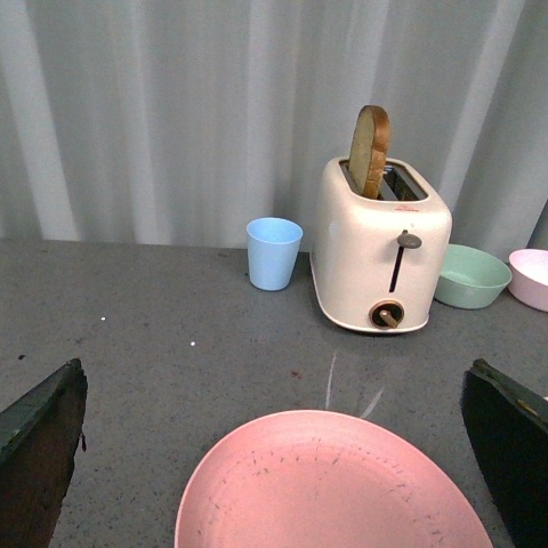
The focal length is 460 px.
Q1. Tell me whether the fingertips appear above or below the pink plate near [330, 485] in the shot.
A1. above

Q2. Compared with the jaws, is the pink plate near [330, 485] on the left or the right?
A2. right

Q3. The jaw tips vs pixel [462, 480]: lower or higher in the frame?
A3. higher

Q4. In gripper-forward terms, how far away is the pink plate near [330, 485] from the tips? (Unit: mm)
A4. 170

